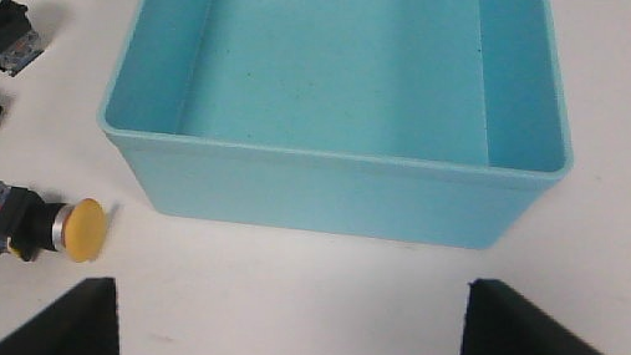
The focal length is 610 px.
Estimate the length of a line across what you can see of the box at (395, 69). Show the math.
Actual span ≈ 23.9 cm
Edges: (117, 69), (556, 69)
Span in the image = 556 - 117 = 439 px
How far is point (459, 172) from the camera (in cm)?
30.1
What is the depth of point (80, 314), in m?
0.097
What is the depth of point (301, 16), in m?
0.493
